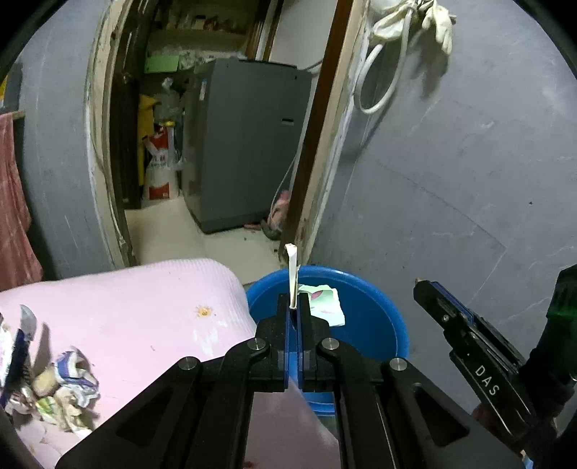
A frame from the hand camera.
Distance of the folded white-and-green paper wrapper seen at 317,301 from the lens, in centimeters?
13.8 cm, roughly.
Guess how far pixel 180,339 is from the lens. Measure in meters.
Depth: 0.158 m.
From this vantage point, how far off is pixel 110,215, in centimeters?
Depth: 45.3 cm.
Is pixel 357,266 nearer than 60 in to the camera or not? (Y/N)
Y
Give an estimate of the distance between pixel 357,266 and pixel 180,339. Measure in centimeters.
I get 78.9 cm.
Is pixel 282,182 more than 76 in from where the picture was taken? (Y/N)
N
